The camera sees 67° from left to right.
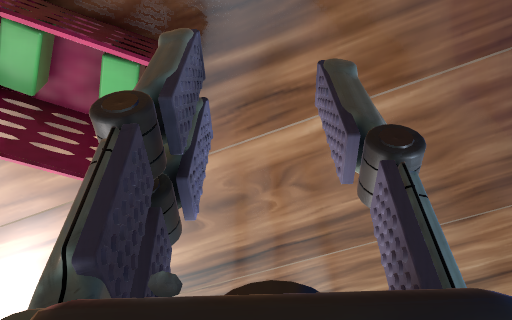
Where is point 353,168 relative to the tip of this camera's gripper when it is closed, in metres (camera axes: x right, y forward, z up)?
(0.025, -0.022, -0.019)

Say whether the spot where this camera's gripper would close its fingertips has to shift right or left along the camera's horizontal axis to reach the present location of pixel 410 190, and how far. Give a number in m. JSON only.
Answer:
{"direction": "right", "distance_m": 0.031}

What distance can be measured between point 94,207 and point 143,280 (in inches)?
1.04

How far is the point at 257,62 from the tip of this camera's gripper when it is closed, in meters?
0.223

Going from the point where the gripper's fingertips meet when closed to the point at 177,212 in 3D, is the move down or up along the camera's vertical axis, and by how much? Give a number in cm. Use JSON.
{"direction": "down", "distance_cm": 3.2}

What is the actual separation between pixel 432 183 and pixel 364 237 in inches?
4.15

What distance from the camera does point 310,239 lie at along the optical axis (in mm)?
481

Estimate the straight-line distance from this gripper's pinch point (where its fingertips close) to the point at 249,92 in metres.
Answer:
0.234

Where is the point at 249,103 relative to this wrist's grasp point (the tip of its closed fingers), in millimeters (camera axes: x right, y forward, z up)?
(-8, 237, 36)

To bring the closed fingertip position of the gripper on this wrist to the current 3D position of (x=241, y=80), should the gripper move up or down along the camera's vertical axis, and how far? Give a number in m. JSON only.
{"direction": "up", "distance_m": 0.055}

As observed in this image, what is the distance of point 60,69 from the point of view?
1.128ft

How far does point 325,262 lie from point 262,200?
137 mm

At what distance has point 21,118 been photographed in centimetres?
34.1

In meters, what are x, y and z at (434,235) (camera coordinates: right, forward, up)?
(0.034, 0.075, -0.014)

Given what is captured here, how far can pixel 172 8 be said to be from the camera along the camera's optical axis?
0.316 metres

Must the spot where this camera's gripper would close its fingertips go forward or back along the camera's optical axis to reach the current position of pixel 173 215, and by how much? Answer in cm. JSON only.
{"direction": "back", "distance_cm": 2.1}

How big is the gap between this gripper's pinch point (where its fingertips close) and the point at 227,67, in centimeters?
22.6

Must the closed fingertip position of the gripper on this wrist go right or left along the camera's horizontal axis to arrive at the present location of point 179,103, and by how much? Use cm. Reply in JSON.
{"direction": "left", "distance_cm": 2.2}

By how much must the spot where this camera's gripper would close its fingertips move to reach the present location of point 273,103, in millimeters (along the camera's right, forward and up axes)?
(14, 237, 36)

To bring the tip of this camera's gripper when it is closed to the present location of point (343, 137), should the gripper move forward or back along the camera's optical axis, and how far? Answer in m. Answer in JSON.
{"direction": "back", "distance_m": 0.027}
